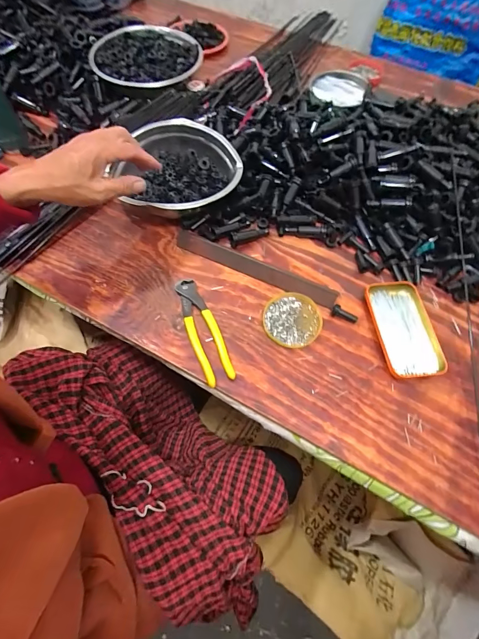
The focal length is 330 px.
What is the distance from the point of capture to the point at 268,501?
55.6cm

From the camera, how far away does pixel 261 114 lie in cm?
66.6

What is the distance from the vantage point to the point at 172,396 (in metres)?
0.778

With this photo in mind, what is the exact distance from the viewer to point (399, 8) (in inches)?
48.08

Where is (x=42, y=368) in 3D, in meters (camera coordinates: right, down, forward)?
(-0.342, 0.085, 0.576)

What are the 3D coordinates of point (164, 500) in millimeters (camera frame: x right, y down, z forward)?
(-115, 280, 515)

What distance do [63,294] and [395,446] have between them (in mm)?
509

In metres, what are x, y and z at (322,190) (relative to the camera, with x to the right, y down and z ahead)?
(0.139, -0.216, 0.557)

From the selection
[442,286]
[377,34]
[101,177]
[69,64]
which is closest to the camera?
[101,177]

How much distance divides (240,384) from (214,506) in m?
0.226

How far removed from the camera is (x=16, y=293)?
0.952 meters

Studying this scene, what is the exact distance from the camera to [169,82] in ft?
2.281

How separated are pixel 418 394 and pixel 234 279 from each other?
1.002 feet

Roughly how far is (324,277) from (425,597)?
90.0 cm

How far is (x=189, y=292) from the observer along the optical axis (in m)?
0.502

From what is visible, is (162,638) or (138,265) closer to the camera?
(138,265)

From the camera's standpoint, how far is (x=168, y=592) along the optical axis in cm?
45.7

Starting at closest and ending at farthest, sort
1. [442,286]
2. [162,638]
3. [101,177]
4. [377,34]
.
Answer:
[101,177] → [442,286] → [162,638] → [377,34]

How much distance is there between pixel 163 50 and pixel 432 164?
0.647 m

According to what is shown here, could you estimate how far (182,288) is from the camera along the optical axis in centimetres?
49.9

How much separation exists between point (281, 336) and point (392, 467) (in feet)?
0.696

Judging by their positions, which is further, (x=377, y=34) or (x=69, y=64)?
(x=377, y=34)

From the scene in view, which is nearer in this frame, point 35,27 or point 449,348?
point 449,348
